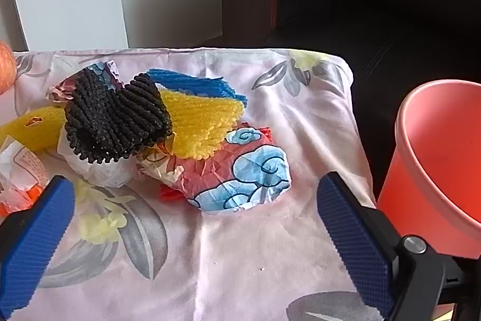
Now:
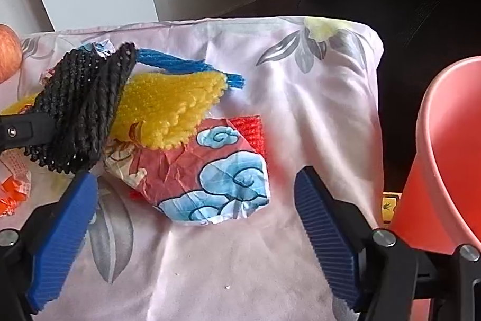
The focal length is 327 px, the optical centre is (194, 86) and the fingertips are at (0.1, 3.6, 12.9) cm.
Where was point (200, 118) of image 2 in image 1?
[228, 129]
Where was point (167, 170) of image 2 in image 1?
[203, 165]
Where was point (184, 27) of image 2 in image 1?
[183, 54]
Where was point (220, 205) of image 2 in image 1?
[250, 192]
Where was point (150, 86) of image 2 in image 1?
[172, 103]
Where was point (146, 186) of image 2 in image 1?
[184, 181]
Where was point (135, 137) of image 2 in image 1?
[165, 146]
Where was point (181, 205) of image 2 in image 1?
[217, 195]
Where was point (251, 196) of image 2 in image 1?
[276, 182]
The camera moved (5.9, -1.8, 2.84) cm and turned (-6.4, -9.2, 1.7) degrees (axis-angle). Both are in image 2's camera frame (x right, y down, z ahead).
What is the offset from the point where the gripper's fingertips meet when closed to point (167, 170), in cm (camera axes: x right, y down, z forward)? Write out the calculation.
In image 1: (203, 165)
Lens distortion: small
Without the rotation = (203, 165) rotated by (6.4, 9.2, -1.7) degrees = (257, 127)
Disparity in x = 257 − 167 = 90 px
Pixels from centre = 257 − 194 = 63 px
Depth = (focal length × move right − pixels from centre × move ahead) ÷ disparity = (327 × 5.9 − 63 × 2.84) ÷ 90 = (1929.3 − 178.92) ÷ 90 = 1750.38 ÷ 90 = 19.4 cm
Right of the camera ≈ -1.7 cm
Down from the camera ≈ 5.1 cm
From the fingertips = (right, down, depth) − fingertips = (-1.7, 5.1, 19.4) − (0.1, 3.6, 12.9) = (-1.8, 1.5, 6.5) cm
Would closing now pinch that exact spot? no
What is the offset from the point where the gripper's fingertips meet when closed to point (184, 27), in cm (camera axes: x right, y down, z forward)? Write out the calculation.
In image 1: (183, 54)
Lens distortion: small
Without the rotation = (183, 54) rotated by (6.4, 9.2, -1.7) degrees = (235, 16)
Disparity in x = 235 − 184 = 51 px
Pixels from centre = 235 − 194 = 41 px
Depth = (focal length × move right − pixels from centre × move ahead) ÷ disparity = (327 × 5.9 − 41 × 2.84) ÷ 51 = (1929.3 − 116.44) ÷ 51 = 1812.86 ÷ 51 = 35.5 cm
Right of the camera = (x − centre x) × depth ÷ focal length = (184 − 194) × 35.5 ÷ 327 = -1.1 cm
Down from the camera = (y − centre y) × depth ÷ focal length = (27 − 86) × 35.5 ÷ 327 = -6.4 cm
From the fingertips = (right, down, depth) − fingertips = (-1.1, -6.4, 35.5) − (0.1, 3.6, 12.9) = (-1.2, -10.0, 22.6) cm
Would closing now pinch that exact spot? no
